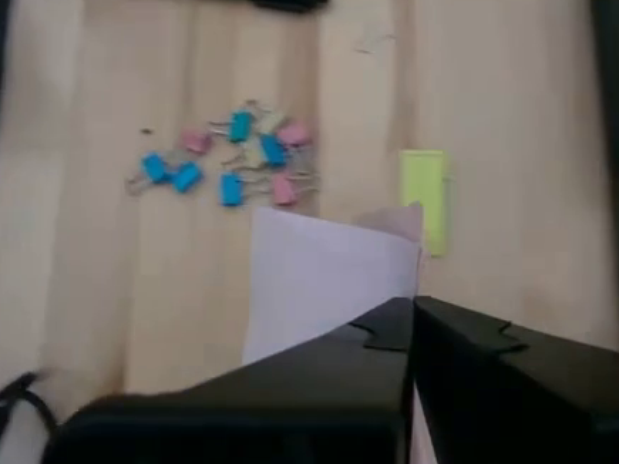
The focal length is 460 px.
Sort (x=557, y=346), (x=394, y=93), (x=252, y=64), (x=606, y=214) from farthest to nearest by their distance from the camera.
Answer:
1. (x=252, y=64)
2. (x=394, y=93)
3. (x=606, y=214)
4. (x=557, y=346)

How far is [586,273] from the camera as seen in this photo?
19.4 cm

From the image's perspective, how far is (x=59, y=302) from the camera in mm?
250

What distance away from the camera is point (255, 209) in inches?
9.23

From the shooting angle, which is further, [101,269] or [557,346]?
[101,269]

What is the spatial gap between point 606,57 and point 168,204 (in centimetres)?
22.7

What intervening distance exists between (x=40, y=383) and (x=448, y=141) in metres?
0.23

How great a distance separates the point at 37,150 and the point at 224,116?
10.7 centimetres

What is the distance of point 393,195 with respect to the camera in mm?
220

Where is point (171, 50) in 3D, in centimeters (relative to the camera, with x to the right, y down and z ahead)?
(-7.4, -9.9, 26.1)

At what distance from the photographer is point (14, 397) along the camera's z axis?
0.23m

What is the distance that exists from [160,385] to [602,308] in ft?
0.69

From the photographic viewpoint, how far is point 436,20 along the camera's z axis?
229 millimetres

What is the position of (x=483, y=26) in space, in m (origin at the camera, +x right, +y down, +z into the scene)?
(0.088, -0.104, 0.223)

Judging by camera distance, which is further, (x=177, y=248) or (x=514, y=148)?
(x=177, y=248)

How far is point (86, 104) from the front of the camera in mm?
267

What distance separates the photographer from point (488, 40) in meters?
0.22

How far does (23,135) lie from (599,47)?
1.002 ft

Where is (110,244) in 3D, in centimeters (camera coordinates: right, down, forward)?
(-10.1, 0.6, 24.9)

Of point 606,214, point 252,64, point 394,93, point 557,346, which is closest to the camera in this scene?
point 557,346

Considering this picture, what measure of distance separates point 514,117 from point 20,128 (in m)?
0.26

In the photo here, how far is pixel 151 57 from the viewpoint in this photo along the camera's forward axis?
0.26 meters

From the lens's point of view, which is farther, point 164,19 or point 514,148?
point 164,19
